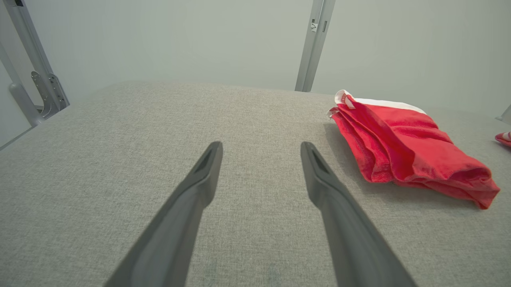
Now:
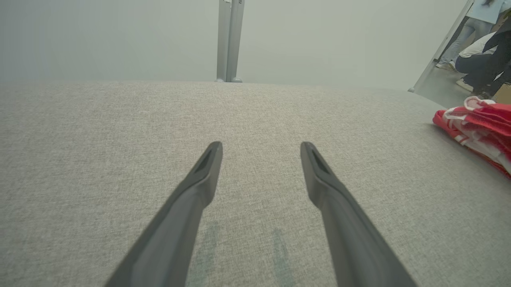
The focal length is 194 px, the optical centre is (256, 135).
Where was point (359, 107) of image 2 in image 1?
hidden
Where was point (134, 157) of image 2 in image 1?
[265, 127]
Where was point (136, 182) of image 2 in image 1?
[269, 138]
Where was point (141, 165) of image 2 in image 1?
[270, 131]
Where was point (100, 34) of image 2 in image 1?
[216, 55]
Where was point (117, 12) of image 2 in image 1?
[231, 40]
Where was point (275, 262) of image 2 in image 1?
[352, 187]
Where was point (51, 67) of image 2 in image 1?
[180, 75]
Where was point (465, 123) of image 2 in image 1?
out of view
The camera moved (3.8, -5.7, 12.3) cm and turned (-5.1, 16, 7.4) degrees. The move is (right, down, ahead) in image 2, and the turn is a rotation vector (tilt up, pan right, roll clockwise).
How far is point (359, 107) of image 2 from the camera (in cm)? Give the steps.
Match in image 1: hidden, so can't triangulate
Depth: about 35.2 cm
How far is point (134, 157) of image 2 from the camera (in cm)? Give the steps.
Match in image 1: (265, 127)
Lens distortion: small
Without the rotation = (265, 127) rotated by (5.1, -16, -7.4) degrees = (208, 112)
Parallax in x = 208 - 134 = 74 px
Pixels from centre = 208 - 256 = -48 px
Depth = (focal length * move right - pixels from centre * move ahead) / parallax = (194 * 3.8 - (-48) * 12.3) / 74 = (737.2 - (-590.4)) / 74 = 1327.6 / 74 = 17.9 cm
